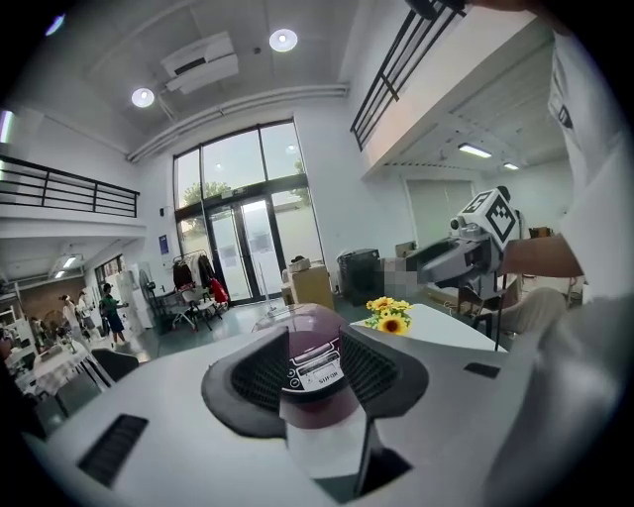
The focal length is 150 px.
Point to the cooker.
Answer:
(318,381)

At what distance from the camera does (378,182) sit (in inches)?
125.96

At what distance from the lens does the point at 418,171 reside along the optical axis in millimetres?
3234

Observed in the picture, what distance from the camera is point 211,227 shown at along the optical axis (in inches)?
126.46

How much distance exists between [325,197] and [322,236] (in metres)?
0.86

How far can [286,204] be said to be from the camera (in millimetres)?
3343

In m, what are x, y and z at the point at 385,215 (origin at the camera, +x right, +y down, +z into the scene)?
(1.751, -0.921, 3.282)

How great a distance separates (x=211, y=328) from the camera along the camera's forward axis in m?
2.44

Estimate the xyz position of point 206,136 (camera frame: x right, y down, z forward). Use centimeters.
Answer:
(-280.6, -313.7, 283.3)

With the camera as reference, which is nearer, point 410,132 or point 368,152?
point 410,132

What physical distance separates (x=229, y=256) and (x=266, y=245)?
983 mm

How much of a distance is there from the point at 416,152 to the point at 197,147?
17.917 feet

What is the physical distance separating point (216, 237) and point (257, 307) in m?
1.95

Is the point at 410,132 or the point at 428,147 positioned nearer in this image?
the point at 410,132

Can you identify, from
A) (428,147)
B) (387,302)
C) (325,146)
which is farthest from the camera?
(325,146)

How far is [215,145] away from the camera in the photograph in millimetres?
3059

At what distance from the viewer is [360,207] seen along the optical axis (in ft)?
10.56

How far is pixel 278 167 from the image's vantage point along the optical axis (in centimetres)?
324.1
